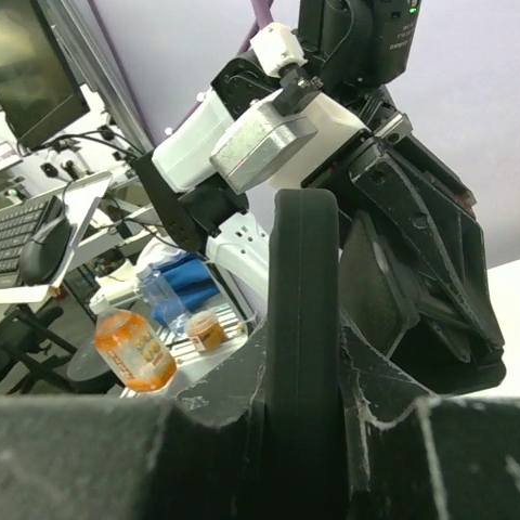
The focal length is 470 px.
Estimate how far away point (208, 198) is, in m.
0.543
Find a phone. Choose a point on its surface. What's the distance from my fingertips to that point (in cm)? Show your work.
Where the fingertips would meet: pixel (307, 314), depth ≈ 15.0 cm
Phone: pixel (302, 260), depth ≈ 9.9 cm
Ahead = object depth − fingertip depth = 9.9 − 15.0 = -5.1 cm
Right of the fingertips ≈ -0.1 cm
Down from the fingertips ≈ -1.7 cm
Distance = √(ahead² + right² + down²) = √((-5.1)² + (-0.1)² + (-1.7)²) = 5.4 cm
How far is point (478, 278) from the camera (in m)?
0.271
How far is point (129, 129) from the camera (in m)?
0.732
